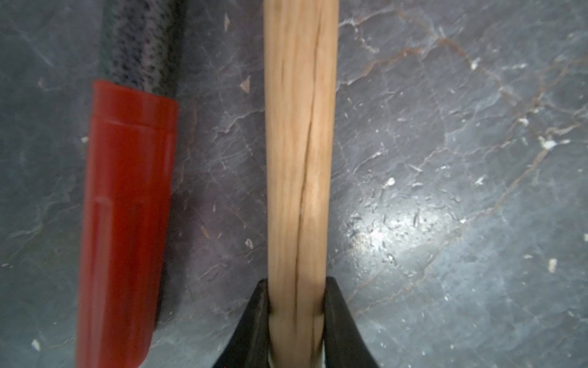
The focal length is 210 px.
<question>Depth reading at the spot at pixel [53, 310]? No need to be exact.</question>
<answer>4 in</answer>
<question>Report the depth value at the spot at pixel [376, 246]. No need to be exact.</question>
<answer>4 in</answer>
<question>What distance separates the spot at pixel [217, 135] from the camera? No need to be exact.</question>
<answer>4 in</answer>
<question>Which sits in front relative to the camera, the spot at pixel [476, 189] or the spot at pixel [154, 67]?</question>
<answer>The spot at pixel [154, 67]</answer>
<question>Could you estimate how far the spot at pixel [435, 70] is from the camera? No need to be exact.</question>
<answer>3 in</answer>
